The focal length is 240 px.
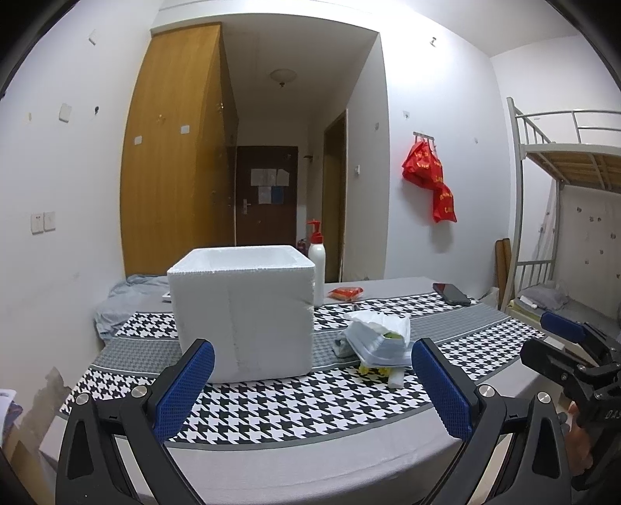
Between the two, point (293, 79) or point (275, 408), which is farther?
point (293, 79)

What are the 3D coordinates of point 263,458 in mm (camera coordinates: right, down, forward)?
(-49, 189, 181)

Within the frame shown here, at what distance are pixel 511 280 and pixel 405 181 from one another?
100.2 centimetres

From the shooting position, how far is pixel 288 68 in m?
1.896

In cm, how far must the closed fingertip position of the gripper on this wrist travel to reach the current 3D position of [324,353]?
27.0

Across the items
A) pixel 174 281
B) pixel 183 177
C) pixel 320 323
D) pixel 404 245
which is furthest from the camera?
pixel 404 245

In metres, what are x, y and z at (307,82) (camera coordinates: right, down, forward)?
(-0.058, -2.290, 2.254)

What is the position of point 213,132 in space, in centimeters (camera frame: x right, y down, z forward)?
(-84.7, -118.1, 167.8)

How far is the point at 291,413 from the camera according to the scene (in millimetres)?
249

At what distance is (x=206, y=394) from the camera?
0.870 ft

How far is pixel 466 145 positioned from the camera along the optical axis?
1543mm

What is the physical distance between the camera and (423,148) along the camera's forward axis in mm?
1399

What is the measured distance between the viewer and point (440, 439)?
18.9cm

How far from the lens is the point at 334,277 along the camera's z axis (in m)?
3.236

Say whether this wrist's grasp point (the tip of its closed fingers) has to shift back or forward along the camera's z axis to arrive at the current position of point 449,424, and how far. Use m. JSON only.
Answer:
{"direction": "back", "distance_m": 0.065}

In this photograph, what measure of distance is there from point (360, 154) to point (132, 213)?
1.857m

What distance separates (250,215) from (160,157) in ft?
8.784

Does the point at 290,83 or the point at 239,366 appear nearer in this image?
the point at 239,366

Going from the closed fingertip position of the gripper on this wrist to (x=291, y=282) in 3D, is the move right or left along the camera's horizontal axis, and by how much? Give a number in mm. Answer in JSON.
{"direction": "left", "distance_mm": 25}

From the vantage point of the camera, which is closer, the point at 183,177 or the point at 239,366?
the point at 239,366

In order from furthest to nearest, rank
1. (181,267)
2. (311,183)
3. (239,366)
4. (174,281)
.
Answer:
1. (311,183)
2. (239,366)
3. (181,267)
4. (174,281)

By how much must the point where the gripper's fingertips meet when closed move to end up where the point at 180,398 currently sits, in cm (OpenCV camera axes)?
(-5.0, 1.4, -5.9)

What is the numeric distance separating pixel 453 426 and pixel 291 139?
4.315m

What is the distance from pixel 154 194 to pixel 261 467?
5.321 feet

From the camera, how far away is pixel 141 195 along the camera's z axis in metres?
1.236

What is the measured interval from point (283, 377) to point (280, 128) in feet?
13.840

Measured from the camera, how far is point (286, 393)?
28.4 centimetres
